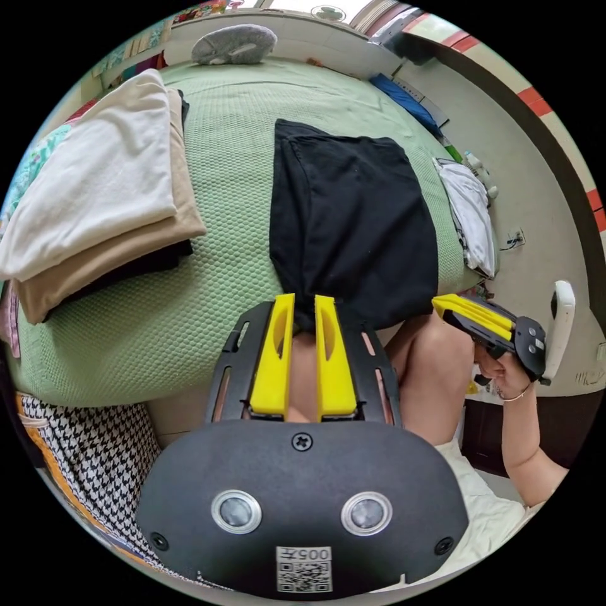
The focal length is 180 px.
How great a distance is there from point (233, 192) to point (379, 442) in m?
0.333

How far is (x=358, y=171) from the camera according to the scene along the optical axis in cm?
30.0

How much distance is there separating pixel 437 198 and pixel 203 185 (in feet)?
2.175

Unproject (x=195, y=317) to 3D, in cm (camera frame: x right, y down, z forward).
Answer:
(-15.3, 1.4, 21.7)

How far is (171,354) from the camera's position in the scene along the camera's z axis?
20.2cm

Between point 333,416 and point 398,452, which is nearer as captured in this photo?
point 398,452

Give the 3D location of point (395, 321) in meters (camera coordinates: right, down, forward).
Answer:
(0.156, 0.025, 0.285)

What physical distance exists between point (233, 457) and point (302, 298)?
0.726 ft

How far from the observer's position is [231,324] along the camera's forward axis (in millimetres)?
233

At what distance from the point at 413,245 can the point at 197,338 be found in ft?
1.409

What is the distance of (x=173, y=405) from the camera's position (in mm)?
591

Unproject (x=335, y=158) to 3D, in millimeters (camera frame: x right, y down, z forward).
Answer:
(63, -314, 292)

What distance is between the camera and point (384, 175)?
0.321 metres

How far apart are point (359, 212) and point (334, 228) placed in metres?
0.068

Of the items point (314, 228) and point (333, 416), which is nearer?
point (333, 416)

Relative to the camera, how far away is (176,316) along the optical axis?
0.206m

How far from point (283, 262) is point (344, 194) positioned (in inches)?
7.02

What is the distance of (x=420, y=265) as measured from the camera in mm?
322

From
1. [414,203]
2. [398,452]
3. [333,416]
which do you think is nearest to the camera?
[398,452]

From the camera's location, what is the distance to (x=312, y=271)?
0.849 ft

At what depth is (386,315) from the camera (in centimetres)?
28.0

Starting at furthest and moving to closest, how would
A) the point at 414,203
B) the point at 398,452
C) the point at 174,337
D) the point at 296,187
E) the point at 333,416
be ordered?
the point at 414,203 → the point at 296,187 → the point at 174,337 → the point at 333,416 → the point at 398,452

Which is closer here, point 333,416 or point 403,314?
point 333,416
